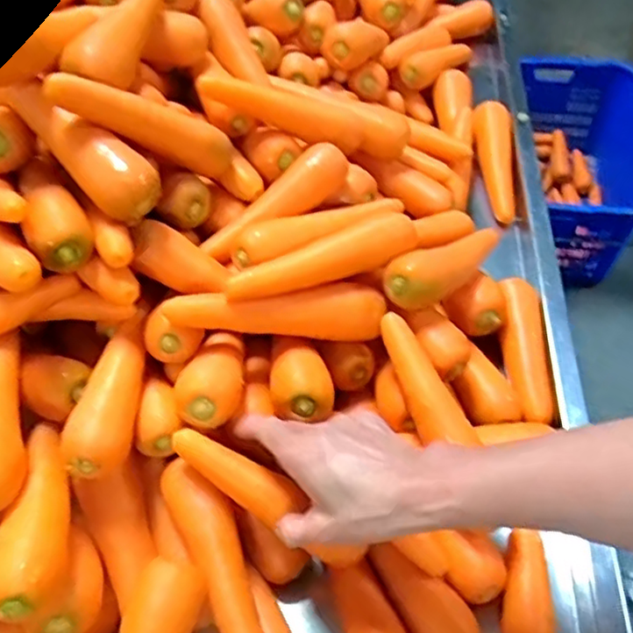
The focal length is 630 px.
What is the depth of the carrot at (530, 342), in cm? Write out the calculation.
Edges: (515, 277), (536, 423)
Actual span ≈ 13.7 cm
Span in the image = √((536 − 515)² + (423 − 277)²) = 148 px
Distance from the camera = focal length × actual span ÷ span in the image = 630 × 13.7 ÷ 148 = 58.3 cm
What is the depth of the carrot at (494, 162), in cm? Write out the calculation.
Edges: (494, 100), (500, 224)
Actual span ≈ 14.8 cm
Span in the image = √((500 − 494)² + (224 − 100)²) = 124 px
Distance from the camera = focal length × actual span ÷ span in the image = 630 × 14.8 ÷ 124 = 75.2 cm
